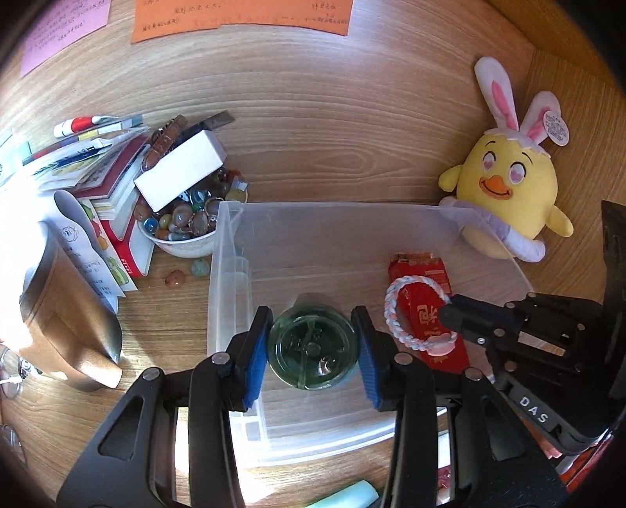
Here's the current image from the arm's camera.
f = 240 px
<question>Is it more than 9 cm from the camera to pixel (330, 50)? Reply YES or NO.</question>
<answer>YES.</answer>
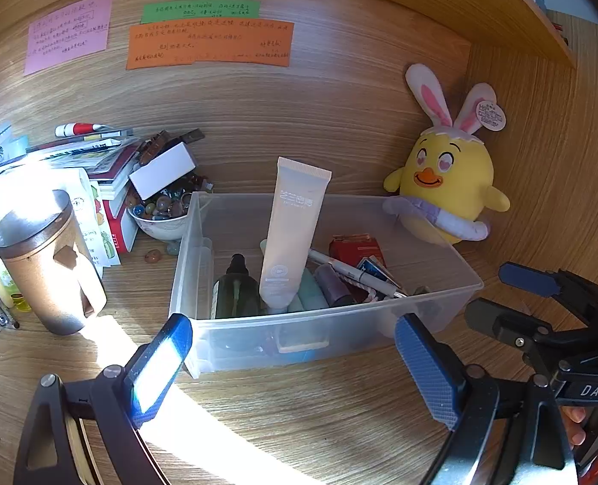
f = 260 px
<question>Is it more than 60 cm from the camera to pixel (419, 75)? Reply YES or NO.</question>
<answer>NO.</answer>
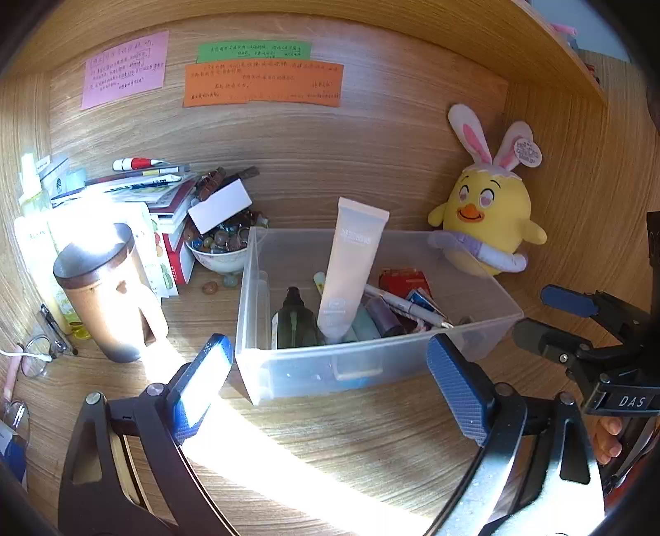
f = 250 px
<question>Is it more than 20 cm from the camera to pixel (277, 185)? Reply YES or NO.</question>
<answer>YES.</answer>
